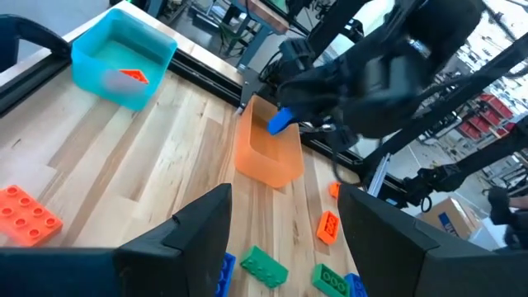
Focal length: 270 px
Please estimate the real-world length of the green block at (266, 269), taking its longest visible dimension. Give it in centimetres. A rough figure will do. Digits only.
7
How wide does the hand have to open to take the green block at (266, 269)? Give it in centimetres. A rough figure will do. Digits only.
4
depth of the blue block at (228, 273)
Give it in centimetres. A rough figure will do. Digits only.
35
